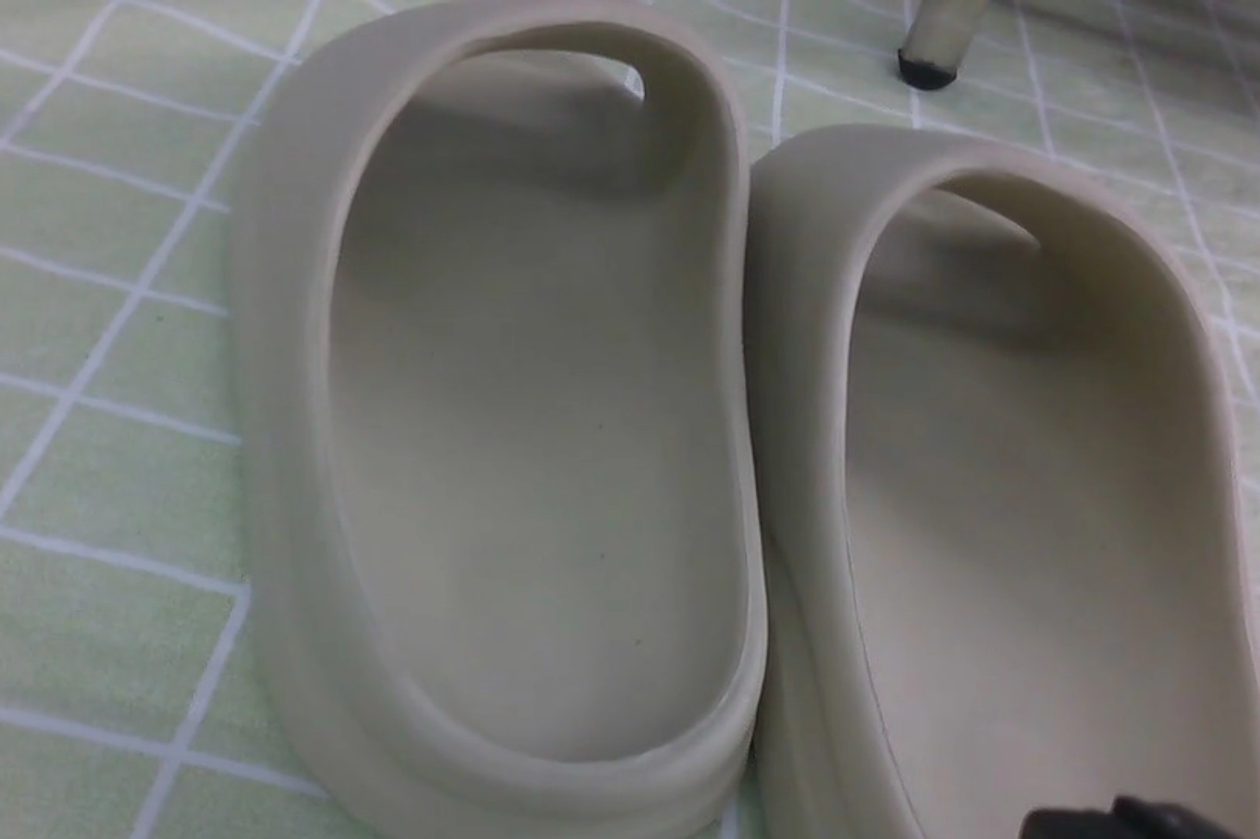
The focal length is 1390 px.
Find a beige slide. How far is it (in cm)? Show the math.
Location: (1022, 510)
Opposite edges: (768, 592), (1241, 578)
Apparent size = sqrt((1241 - 768)^2 + (592 - 578)^2) = 473 px
True size ≈ 9.3 cm
Distance from the camera = focal length * true size / apparent size = 1390 * 9.3 / 473 = 27.3 cm
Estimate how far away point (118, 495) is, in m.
0.267
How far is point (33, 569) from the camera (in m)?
0.250
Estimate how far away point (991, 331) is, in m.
0.350
